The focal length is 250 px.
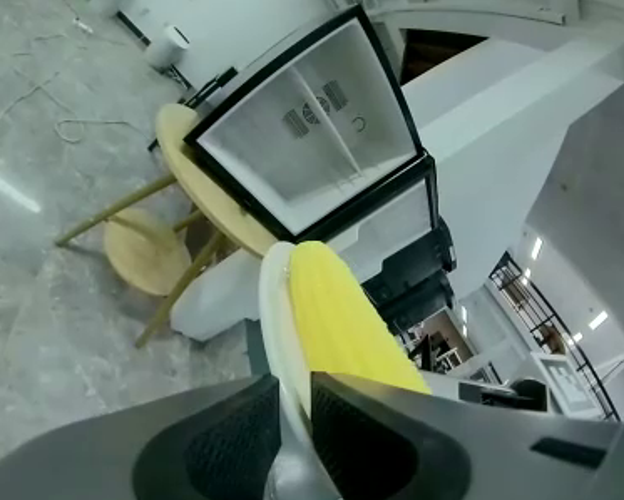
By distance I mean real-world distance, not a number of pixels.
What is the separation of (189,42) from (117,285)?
326.9cm

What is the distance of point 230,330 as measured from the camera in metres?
1.10

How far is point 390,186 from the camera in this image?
26.48 inches

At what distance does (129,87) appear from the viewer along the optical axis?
1695 mm

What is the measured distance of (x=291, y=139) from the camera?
0.75m

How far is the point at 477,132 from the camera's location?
762mm

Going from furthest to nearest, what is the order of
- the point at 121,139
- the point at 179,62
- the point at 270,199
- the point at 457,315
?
the point at 457,315 → the point at 179,62 → the point at 121,139 → the point at 270,199

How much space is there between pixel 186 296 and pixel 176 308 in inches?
3.12

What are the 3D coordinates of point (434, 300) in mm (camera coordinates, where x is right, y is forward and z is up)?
(1043, 2039, -424)

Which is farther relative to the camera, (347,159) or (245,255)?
(245,255)

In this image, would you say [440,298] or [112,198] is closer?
[112,198]

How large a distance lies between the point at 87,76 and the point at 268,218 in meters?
1.98

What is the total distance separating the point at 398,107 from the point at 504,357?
615.5 cm

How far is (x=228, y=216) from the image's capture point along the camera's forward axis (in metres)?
0.54

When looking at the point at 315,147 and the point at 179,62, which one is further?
the point at 179,62

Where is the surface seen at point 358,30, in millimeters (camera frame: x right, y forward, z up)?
(103, 421, 447)

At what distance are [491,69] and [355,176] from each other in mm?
1461

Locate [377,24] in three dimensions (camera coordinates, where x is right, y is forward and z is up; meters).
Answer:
(0.860, 2.516, 2.815)

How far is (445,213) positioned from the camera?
1.10 meters

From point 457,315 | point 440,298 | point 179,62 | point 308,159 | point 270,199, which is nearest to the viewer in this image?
point 270,199

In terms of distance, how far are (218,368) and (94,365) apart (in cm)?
52.2

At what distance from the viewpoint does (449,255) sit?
1349mm

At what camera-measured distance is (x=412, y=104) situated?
1386 millimetres
